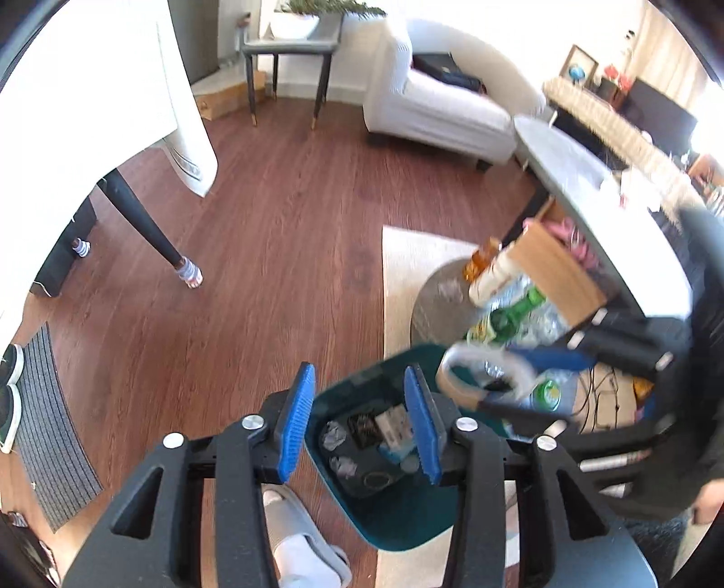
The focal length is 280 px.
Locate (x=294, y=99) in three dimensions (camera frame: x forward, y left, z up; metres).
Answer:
(1.307, 0.387, 1.193)

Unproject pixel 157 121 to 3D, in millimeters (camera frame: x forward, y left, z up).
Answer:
(226, 256, 226)

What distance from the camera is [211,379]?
52.4 centimetres

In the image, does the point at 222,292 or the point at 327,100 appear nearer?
the point at 222,292

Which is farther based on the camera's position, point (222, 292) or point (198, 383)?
point (222, 292)

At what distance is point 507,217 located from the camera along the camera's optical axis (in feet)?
3.361

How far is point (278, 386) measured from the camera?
0.550m

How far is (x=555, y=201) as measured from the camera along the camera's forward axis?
36.1 cm

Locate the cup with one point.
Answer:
(457, 376)

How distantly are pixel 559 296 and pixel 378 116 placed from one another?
0.960 m

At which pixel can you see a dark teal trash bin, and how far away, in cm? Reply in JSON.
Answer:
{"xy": [398, 516], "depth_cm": 30.6}

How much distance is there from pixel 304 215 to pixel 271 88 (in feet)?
3.703

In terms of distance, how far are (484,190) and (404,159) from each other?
0.390 metres

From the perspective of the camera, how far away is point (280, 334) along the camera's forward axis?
0.610m

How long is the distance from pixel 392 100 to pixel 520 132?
2.758 feet

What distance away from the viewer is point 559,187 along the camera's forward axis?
0.170 meters

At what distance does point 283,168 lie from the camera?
916 millimetres

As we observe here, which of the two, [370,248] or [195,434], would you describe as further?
[370,248]

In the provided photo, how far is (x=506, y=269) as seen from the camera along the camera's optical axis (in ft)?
1.546
